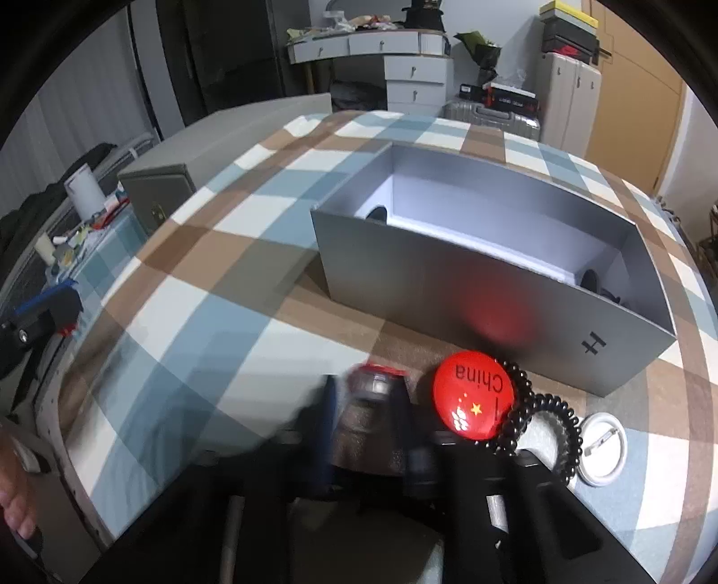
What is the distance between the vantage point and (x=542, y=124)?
97.2cm

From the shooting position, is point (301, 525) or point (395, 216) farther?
point (395, 216)

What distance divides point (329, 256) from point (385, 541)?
136 millimetres

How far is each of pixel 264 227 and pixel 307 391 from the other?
15.5cm

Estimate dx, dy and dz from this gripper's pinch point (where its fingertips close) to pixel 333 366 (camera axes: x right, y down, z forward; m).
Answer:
(-0.018, -0.008, 0.012)

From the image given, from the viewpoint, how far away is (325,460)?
0.073 meters

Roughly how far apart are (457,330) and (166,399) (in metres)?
0.174

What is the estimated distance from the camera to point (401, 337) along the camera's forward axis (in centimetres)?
14.9

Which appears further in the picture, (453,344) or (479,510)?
(453,344)

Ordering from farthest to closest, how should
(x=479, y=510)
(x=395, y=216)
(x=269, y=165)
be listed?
(x=269, y=165)
(x=395, y=216)
(x=479, y=510)

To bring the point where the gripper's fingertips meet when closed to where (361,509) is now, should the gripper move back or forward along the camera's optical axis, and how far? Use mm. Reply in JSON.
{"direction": "back", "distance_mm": 32}

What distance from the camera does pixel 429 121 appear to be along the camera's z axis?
40.3cm

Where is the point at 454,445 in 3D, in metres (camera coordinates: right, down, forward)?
(0.026, 0.040, 0.074)

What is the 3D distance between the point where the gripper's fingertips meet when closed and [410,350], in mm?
31

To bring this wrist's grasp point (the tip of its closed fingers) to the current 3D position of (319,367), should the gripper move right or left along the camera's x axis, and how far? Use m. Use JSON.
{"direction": "left", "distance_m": 0.026}

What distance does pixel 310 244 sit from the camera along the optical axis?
0.202 meters

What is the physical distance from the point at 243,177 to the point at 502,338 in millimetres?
336

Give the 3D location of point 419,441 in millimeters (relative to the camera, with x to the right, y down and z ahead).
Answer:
(16, 40, 78)

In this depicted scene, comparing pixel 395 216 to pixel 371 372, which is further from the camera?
pixel 395 216

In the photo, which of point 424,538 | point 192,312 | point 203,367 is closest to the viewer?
point 424,538

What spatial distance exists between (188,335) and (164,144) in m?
0.600

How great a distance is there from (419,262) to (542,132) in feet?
5.129

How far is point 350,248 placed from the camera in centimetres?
12.4

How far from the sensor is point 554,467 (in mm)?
97

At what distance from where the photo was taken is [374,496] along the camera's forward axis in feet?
0.327

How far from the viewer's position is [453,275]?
4.26 inches

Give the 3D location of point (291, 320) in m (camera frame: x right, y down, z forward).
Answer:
(-0.045, 0.005, 0.160)
